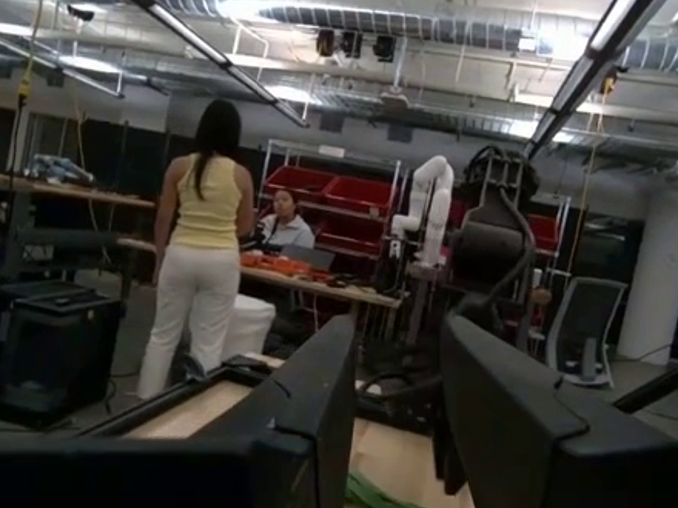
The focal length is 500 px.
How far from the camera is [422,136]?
4740mm

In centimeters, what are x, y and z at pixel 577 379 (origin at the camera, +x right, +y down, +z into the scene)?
(145.8, 76.8, 297.6)

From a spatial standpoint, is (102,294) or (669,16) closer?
(102,294)

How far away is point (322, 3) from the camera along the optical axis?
137.78 inches

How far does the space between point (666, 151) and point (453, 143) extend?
1983mm

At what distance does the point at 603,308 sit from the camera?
296.7 centimetres

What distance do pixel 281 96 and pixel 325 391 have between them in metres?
4.99

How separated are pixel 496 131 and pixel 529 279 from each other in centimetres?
452.7

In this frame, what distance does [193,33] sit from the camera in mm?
4209

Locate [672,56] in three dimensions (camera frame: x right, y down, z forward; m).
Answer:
(2.213, -1.313, 3.186)

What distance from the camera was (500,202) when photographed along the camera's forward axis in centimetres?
53.6

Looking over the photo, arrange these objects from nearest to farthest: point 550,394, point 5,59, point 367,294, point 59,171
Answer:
point 550,394 → point 367,294 → point 59,171 → point 5,59

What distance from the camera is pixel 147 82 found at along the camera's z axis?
4900 mm

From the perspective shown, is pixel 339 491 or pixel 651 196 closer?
pixel 339 491

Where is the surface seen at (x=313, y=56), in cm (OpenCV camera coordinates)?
(-21.8, -173.6, 437.9)

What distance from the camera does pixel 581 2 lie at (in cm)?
318.6

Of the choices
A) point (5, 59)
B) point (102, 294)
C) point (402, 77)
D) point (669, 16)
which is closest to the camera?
point (102, 294)

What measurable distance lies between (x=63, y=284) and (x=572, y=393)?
2.92 m

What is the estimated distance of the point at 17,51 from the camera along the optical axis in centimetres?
484.3

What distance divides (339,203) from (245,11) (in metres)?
1.58

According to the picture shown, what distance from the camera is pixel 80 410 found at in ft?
7.78

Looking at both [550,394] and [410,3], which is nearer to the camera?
[550,394]

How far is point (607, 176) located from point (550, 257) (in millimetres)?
1352
